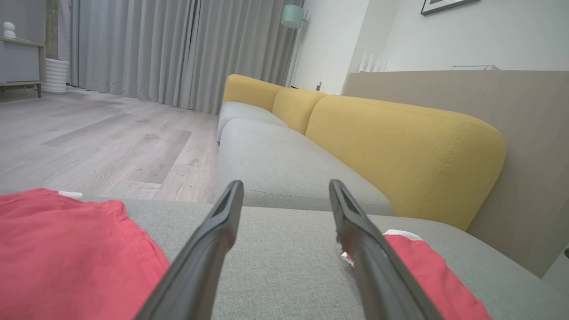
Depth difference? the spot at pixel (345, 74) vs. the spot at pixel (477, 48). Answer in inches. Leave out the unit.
27.9

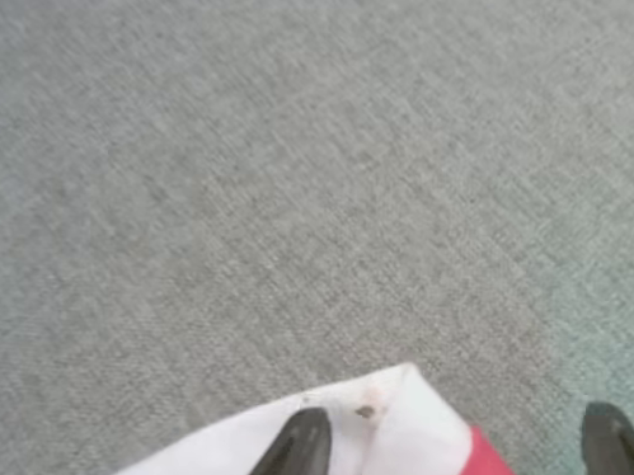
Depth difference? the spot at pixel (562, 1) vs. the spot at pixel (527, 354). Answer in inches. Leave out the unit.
1.7

